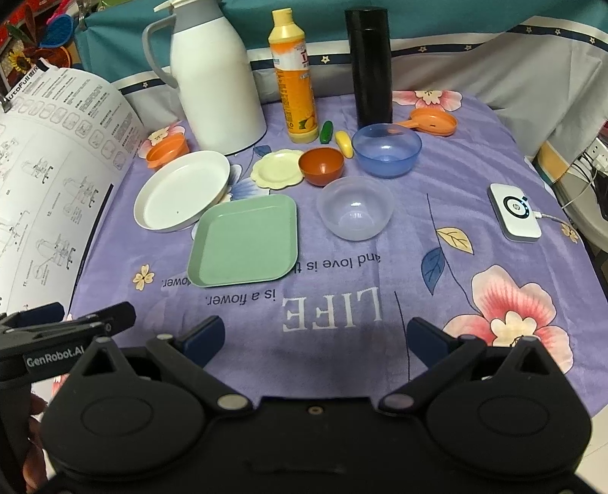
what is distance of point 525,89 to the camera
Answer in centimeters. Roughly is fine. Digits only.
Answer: 43
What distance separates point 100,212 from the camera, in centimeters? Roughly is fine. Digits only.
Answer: 46
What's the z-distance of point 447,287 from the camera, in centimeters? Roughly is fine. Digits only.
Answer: 28
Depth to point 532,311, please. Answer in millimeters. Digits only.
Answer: 242
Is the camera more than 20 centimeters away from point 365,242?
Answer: yes
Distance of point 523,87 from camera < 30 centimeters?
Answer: no
